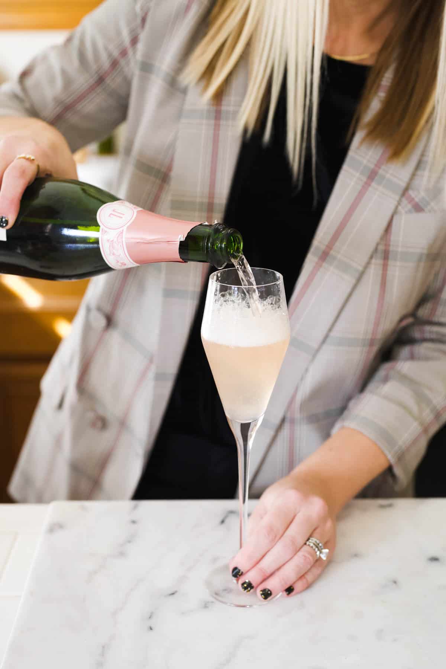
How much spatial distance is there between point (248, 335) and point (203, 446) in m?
0.47

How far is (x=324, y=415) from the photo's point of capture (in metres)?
0.98

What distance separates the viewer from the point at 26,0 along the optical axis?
6.17ft

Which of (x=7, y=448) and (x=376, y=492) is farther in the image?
(x=7, y=448)

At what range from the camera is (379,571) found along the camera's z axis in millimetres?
644

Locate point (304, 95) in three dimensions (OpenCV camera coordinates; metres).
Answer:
(0.11, -0.34, 0.90)

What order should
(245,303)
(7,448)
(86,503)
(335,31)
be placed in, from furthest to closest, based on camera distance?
(7,448), (335,31), (86,503), (245,303)

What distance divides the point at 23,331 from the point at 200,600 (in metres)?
1.30

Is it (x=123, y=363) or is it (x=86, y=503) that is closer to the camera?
(x=86, y=503)

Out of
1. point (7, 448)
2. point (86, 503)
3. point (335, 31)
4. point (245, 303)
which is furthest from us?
point (7, 448)

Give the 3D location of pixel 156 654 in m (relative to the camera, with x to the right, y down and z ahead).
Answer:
(-0.05, 0.26, 0.53)

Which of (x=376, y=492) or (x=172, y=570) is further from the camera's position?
(x=376, y=492)

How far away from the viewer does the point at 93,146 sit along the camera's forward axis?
6.81ft

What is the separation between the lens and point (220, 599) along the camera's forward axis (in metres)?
0.60

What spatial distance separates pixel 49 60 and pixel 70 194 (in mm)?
405

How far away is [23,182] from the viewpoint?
0.63 m

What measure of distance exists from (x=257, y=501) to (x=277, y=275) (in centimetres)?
34

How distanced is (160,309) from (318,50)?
1.33ft

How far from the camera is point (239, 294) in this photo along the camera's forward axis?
0.55 m

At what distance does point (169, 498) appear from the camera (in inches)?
40.1

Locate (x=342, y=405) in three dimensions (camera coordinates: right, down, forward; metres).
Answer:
(0.19, 0.11, 1.00)

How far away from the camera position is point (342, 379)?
96 centimetres

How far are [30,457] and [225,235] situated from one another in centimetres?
77
